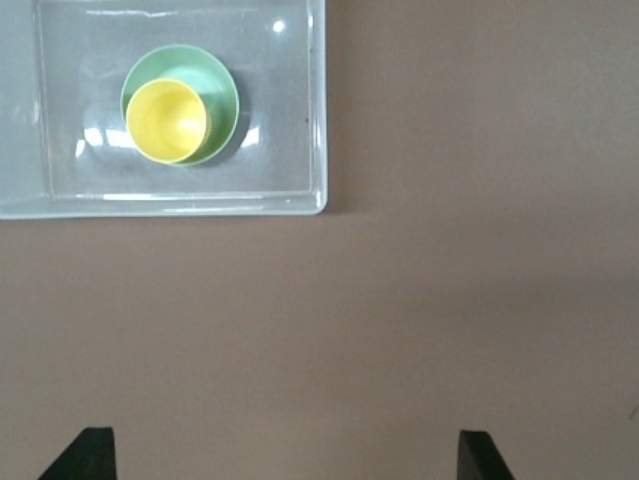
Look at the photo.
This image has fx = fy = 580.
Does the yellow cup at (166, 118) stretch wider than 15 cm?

no

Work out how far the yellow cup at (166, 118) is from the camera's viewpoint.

I'd estimate 0.576 m.

